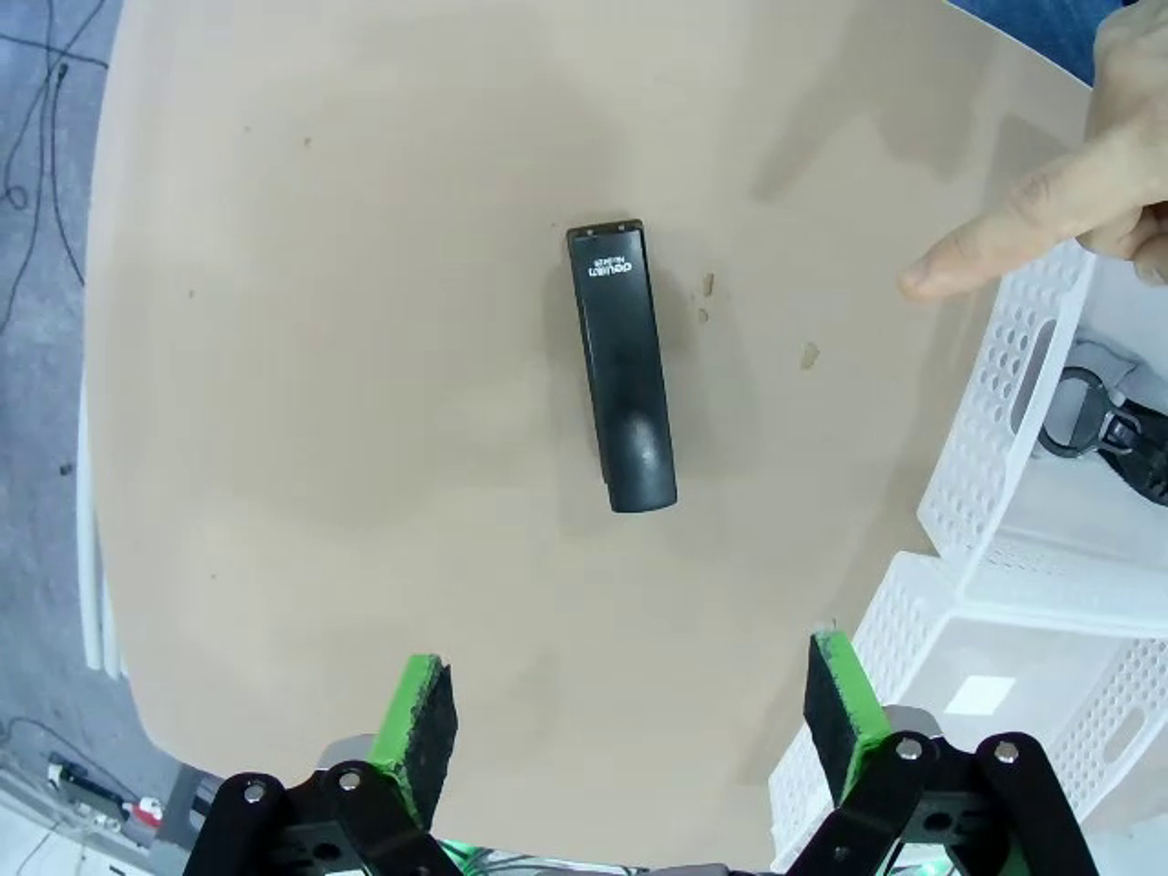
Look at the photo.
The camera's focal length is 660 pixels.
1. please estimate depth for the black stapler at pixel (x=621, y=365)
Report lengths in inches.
9.8 in.
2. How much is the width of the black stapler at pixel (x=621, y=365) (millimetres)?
28 mm.
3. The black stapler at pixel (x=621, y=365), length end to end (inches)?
4.6 in.
